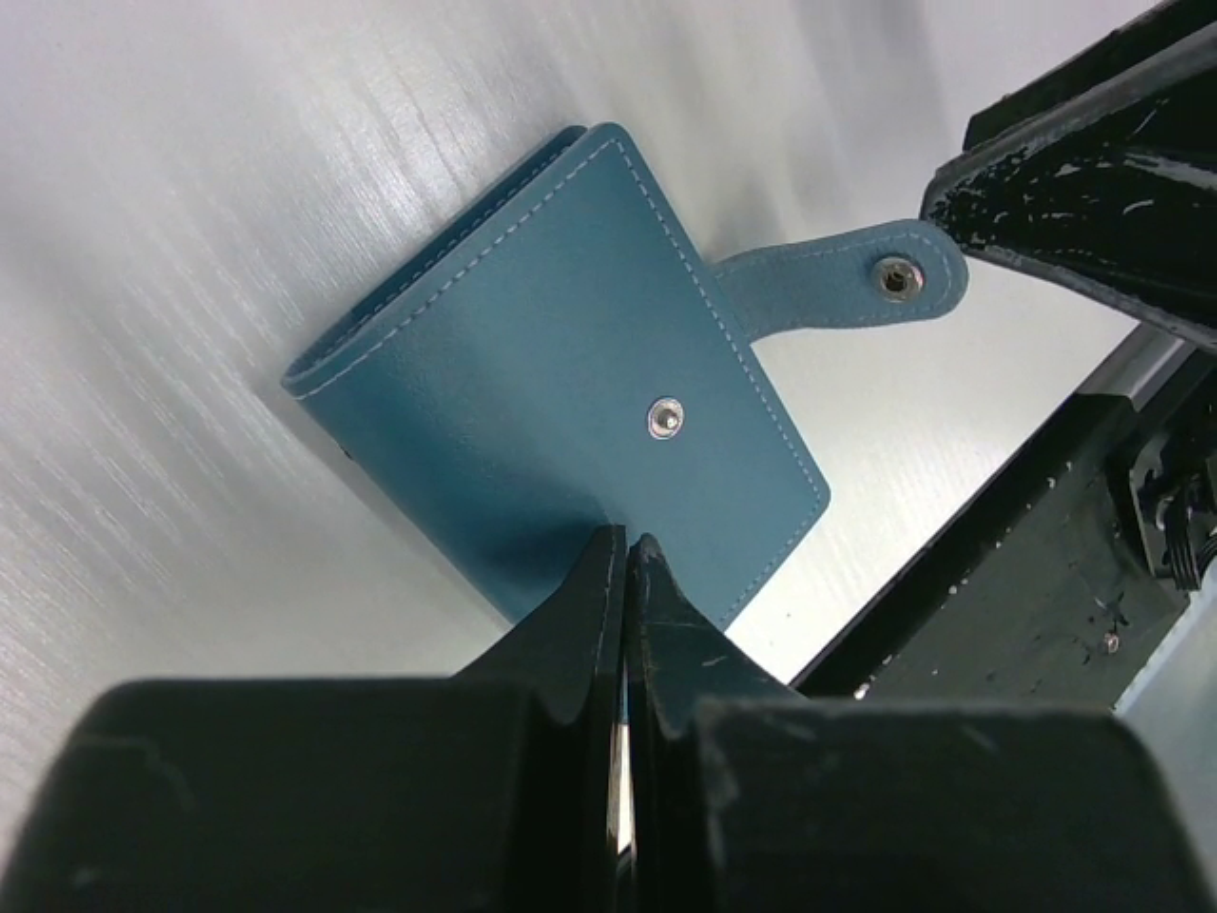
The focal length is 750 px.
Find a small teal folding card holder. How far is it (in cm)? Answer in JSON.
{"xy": [491, 381], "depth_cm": 13.3}
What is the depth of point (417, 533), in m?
0.15
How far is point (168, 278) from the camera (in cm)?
11.8
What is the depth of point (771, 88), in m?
0.17
